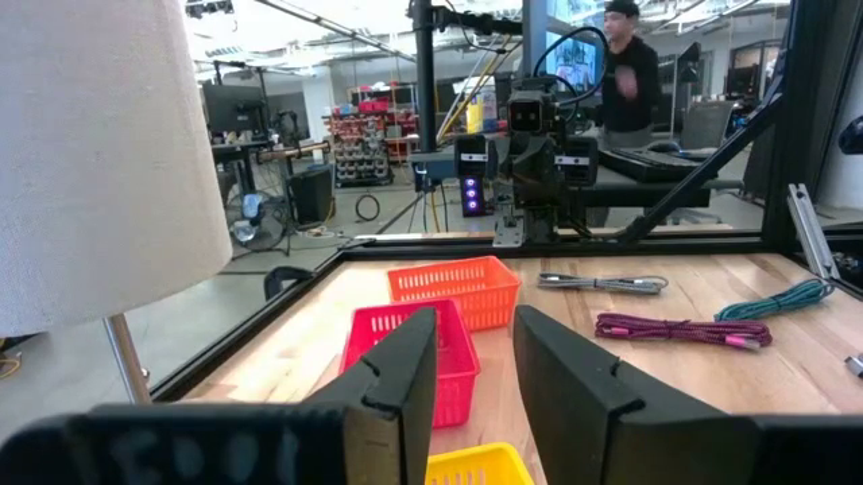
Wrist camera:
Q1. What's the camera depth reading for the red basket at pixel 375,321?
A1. ~41.5 cm

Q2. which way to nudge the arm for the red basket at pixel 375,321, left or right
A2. Left

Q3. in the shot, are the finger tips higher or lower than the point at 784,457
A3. Higher

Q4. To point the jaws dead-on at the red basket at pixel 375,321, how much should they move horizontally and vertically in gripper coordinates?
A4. 6.8 cm left, 15.4 cm down

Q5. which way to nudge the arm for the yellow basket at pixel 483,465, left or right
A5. Right

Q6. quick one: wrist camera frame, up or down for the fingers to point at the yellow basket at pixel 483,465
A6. Down

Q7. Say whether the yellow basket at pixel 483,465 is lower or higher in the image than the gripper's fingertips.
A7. Lower

